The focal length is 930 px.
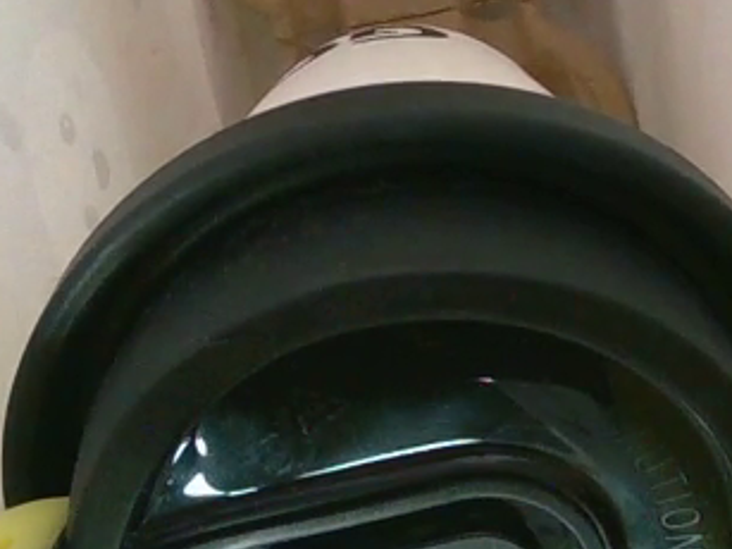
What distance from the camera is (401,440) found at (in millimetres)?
83

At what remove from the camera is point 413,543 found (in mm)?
87

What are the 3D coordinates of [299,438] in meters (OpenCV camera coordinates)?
(-0.006, 0.014, 0.083)

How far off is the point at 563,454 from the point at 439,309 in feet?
0.06

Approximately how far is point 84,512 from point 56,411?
0.059 feet

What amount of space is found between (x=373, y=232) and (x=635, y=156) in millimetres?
26

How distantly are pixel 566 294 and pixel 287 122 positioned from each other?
0.03 metres

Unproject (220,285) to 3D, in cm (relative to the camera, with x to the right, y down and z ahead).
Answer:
(-1.2, 0.1, 8.2)

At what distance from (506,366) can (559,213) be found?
0.01m

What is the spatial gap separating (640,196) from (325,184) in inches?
1.18

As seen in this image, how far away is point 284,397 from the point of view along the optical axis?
82 millimetres

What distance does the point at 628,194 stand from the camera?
0.286 ft

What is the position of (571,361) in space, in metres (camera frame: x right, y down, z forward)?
(0.018, 0.007, 0.081)

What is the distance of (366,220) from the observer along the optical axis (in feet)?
0.27

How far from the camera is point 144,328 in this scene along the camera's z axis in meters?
0.09

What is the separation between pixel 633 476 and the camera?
0.275 feet

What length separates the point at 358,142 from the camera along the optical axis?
0.275 ft

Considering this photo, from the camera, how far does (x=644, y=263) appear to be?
0.09 metres
